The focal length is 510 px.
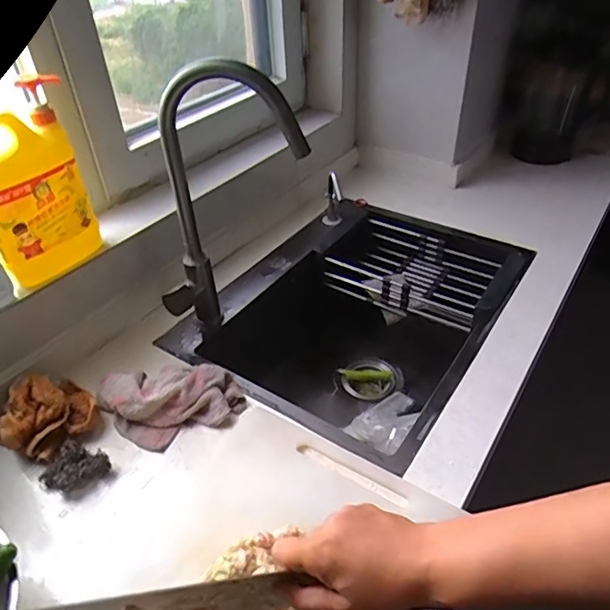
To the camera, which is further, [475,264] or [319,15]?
[319,15]

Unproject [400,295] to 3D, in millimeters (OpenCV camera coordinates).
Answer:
(199, -20, 1061)

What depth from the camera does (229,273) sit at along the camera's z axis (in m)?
1.214

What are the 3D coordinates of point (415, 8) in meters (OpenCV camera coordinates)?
(0.239, -0.645, 1.108)

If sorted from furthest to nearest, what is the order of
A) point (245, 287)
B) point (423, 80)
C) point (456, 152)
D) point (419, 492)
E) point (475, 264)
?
point (456, 152) > point (423, 80) > point (475, 264) > point (245, 287) > point (419, 492)

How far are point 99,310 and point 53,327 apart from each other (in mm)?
87

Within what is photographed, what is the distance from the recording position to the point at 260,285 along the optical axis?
103.3 cm

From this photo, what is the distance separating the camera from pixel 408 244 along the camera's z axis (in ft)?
4.056

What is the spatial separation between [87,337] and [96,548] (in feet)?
1.477

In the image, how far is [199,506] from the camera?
0.646 meters

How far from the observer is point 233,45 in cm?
152.7

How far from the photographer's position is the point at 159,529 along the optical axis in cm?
61.5

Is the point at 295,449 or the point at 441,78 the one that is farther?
the point at 441,78

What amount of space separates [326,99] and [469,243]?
58.7cm

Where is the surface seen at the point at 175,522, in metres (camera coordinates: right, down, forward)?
(-0.159, 0.267, 0.624)

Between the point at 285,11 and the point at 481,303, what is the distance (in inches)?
34.07

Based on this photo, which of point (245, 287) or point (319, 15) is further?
point (319, 15)

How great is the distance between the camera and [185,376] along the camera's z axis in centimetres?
75.8

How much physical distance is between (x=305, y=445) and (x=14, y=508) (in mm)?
377

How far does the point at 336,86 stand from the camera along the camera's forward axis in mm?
1384

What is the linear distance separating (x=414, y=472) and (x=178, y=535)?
30.7 centimetres

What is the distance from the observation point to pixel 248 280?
1.050m

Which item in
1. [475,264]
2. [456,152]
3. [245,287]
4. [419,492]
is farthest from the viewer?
[456,152]
